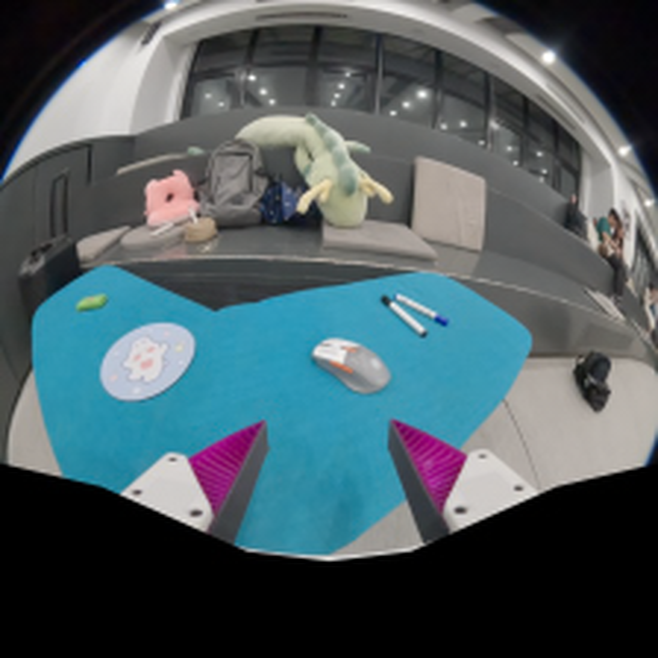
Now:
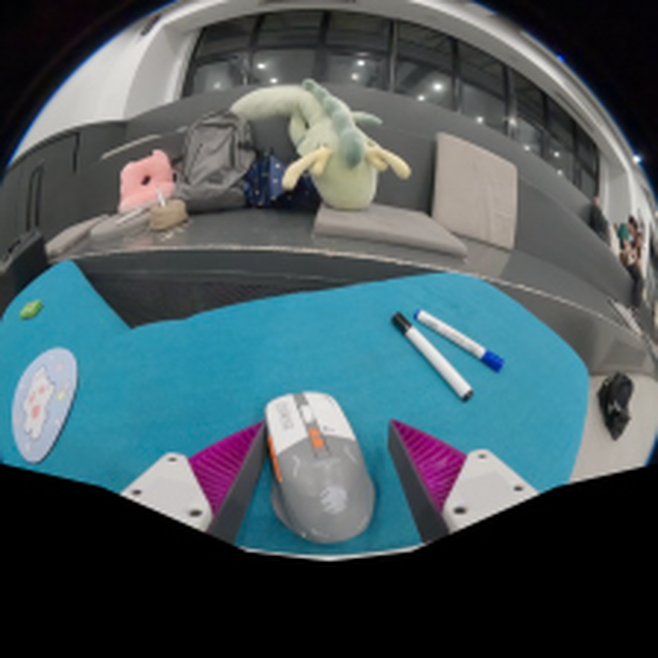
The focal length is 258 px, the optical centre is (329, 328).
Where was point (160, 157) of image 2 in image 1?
[181, 177]
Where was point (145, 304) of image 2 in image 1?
hidden
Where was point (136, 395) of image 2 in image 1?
[245, 337]
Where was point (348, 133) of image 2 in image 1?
[345, 169]
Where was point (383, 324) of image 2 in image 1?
[375, 302]
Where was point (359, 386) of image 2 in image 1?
[366, 328]
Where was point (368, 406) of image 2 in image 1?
[371, 336]
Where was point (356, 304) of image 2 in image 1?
[359, 292]
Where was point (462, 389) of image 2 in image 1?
[420, 329]
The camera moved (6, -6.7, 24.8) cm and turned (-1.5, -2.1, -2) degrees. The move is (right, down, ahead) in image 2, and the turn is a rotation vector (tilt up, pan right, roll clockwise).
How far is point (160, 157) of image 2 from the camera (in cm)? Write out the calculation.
In image 1: (181, 177)
Lens distortion: too large to triangulate
Estimated depth ≈ 76.7 cm
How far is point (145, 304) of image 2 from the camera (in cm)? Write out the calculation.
In image 1: hidden, so can't triangulate
Estimated depth ≈ 60.2 cm
